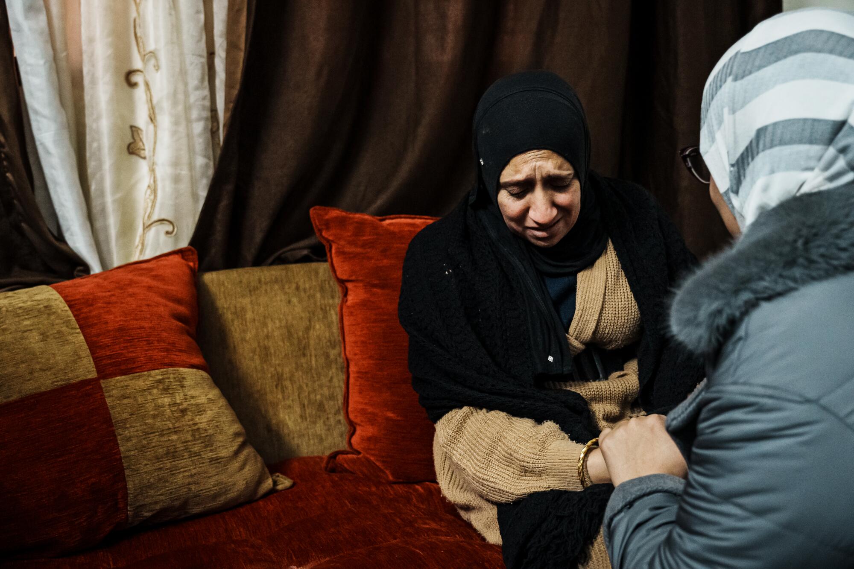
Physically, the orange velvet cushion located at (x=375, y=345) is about 0.46 m in length.
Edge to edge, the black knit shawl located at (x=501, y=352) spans 0.61 m.
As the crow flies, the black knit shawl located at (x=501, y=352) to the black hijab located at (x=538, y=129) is 0.34 m.
